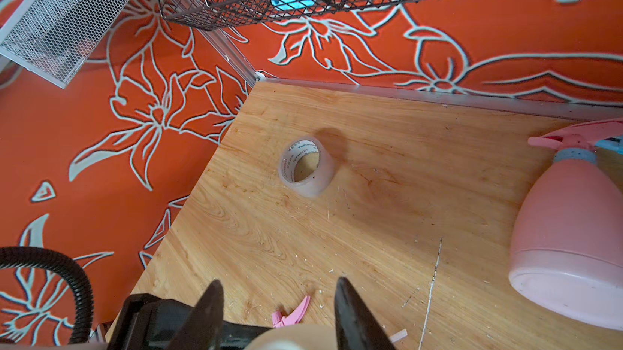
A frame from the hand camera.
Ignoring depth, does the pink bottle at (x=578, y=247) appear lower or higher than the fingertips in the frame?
higher
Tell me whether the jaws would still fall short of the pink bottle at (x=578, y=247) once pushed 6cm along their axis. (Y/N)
Y
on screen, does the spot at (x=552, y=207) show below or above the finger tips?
above
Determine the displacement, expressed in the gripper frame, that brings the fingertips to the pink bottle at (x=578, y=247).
right by 23.0cm, down by 6.3cm, forward by 8.2cm
